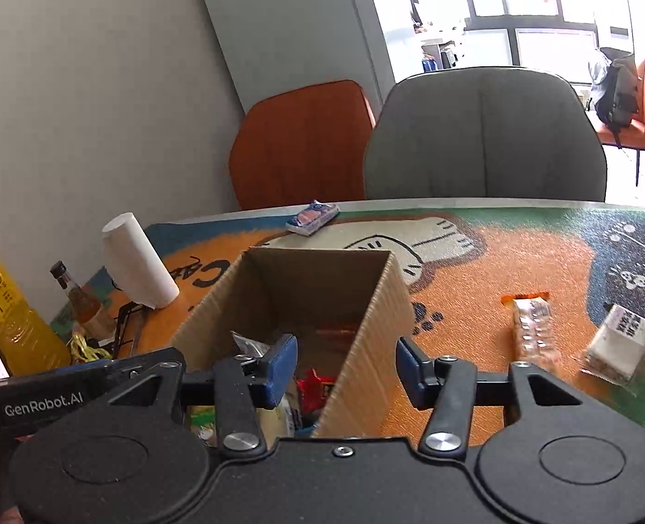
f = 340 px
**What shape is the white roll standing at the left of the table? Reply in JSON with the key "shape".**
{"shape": "cylinder"}

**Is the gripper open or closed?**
It is open.

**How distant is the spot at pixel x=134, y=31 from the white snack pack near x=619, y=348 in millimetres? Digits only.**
1141

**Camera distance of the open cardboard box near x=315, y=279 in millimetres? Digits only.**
307

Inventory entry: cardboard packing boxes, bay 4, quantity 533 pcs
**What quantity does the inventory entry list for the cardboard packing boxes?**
533 pcs

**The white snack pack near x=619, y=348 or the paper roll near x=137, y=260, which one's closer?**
white snack pack

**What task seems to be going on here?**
Items from the table seem to be getting packed into a cardboard box.

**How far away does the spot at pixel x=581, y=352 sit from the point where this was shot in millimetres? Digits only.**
230

